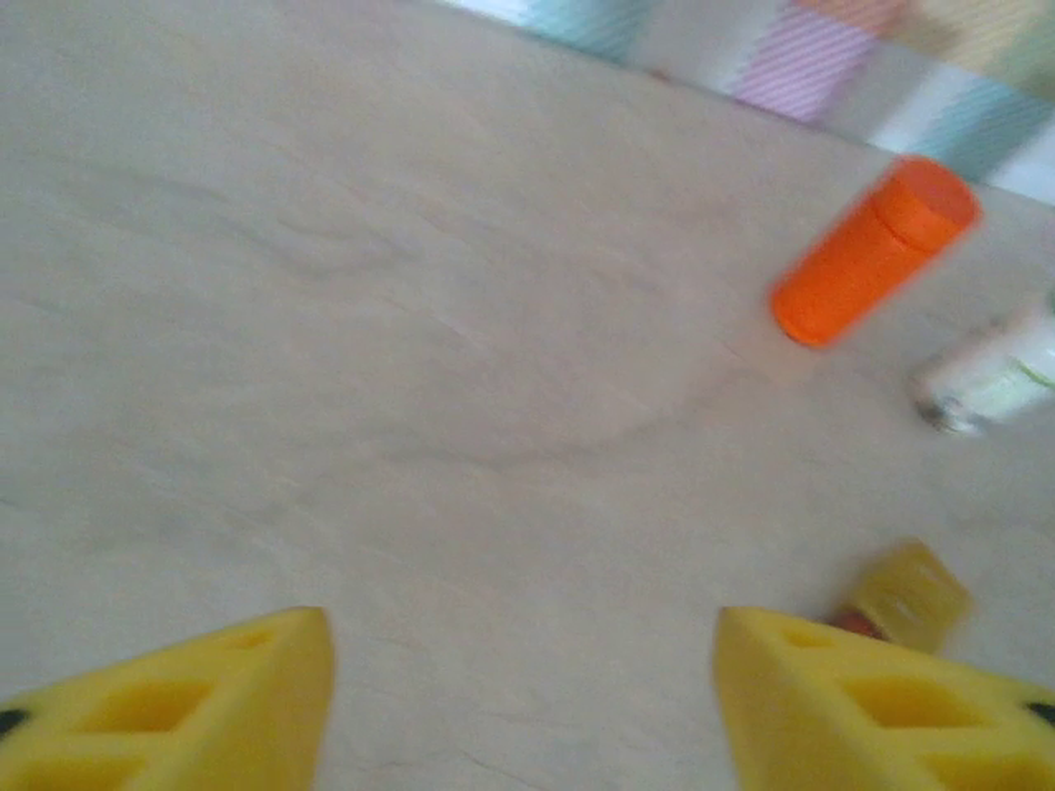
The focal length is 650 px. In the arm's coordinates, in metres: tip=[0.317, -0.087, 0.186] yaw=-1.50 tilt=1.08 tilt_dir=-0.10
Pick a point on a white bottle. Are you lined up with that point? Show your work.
White bottle: pixel (989, 374)
Where the gripper would land if it went straight down: (374, 755)
Error right in the picture ≈ 0.312 m
Error up in the picture ≈ 0.188 m
Picture right, in the arm's axes = (cos(yaw), sin(yaw)) = (cos(-1.50), sin(-1.50)) = (0.071, -0.997)
Picture up, in the arm's axes = (-sin(yaw), cos(yaw)) = (0.997, 0.071)
Move = error right × picture right + error up × picture up = 0.312 × (0.071, -0.997) + 0.188 × (0.997, 0.071) = (0.210, -0.298) m
New position = tip + move = (0.317, -0.087) + (0.210, -0.298) = (0.527, -0.385) m
Distance to move = √(0.210² + (-0.298)²) = 0.365 m
Lined up (within 0.02 m)? 0.365 ≥ 0.02, so no
